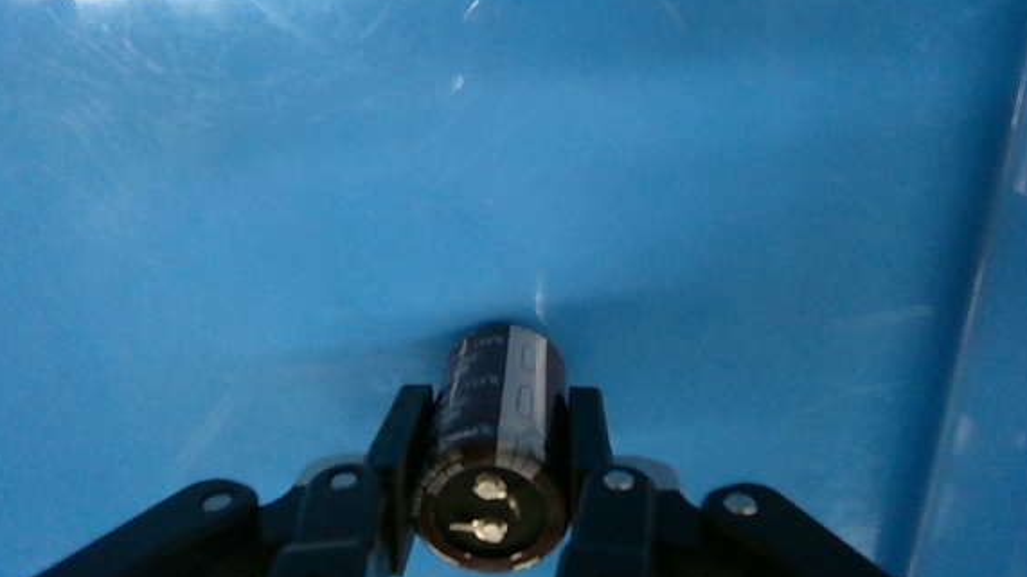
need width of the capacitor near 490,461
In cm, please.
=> 2.6cm
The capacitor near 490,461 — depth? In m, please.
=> 0.123m
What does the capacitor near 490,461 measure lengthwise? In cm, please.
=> 5.3cm
